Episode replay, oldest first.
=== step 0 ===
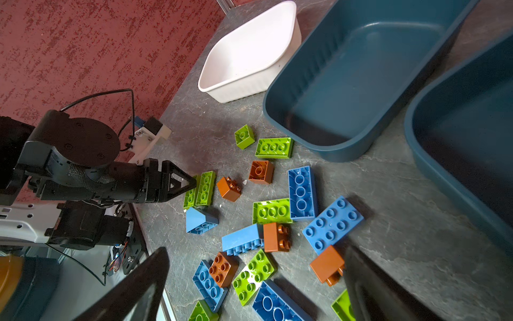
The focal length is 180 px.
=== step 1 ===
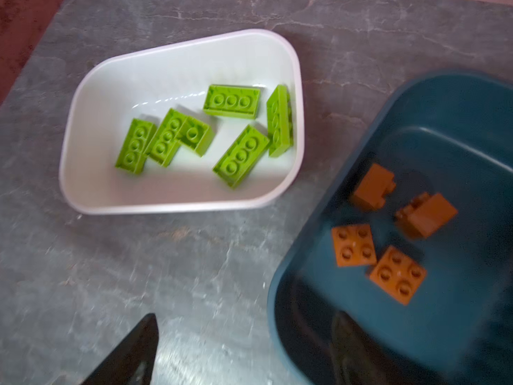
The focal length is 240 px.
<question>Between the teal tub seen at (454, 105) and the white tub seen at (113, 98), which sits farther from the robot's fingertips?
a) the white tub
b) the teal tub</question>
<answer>a) the white tub</answer>
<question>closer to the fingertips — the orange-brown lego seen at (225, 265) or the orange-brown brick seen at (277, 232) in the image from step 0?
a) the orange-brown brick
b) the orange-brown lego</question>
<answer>a) the orange-brown brick</answer>
